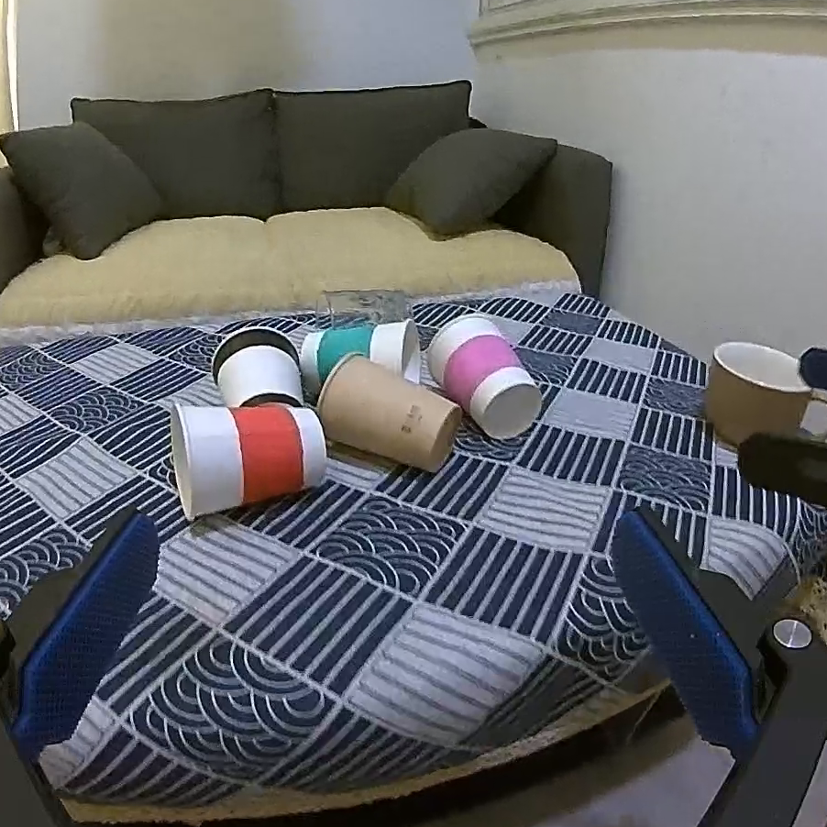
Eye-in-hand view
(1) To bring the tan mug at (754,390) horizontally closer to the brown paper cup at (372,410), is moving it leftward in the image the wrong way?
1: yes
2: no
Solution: 2: no
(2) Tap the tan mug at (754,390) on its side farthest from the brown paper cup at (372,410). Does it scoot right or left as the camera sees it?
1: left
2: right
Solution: 1: left
